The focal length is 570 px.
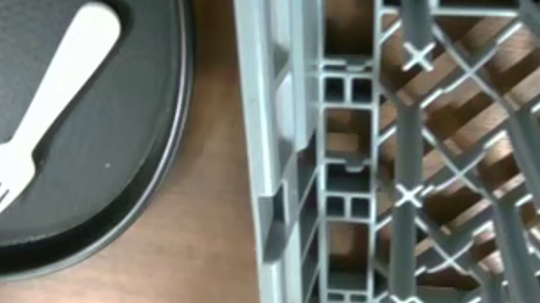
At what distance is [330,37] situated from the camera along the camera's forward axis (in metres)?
0.282

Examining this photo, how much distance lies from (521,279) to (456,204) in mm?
83

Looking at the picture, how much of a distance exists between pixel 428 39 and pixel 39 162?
0.808 ft

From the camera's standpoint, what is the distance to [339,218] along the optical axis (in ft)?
1.016

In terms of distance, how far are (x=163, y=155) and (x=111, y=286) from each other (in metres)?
0.133

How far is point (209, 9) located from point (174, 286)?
18.8 centimetres

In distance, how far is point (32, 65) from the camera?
32.6cm

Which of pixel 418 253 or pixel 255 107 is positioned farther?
pixel 418 253

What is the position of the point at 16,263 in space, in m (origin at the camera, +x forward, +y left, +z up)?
(0.379, 0.158, -0.071)

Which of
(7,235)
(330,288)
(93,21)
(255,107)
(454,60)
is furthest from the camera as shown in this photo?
(7,235)

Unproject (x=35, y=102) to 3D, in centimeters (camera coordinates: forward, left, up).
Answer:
(32.9, 12.7, 2.7)

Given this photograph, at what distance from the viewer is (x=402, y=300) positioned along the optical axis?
23.0cm

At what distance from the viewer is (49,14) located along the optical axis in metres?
0.310

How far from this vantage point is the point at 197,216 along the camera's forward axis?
35.4 centimetres

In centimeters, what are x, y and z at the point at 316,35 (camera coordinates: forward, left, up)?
(26.1, -2.2, 5.3)

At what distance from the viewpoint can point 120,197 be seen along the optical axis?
13.71 inches

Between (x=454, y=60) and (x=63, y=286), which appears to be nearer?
(x=454, y=60)

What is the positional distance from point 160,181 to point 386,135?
12.6 centimetres

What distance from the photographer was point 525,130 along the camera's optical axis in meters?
0.238

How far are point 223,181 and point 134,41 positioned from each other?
92 millimetres

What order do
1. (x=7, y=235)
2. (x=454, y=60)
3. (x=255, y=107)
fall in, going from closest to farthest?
(x=255, y=107) → (x=454, y=60) → (x=7, y=235)

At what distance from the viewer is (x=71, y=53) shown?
1.019 ft

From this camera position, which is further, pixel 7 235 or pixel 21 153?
pixel 7 235
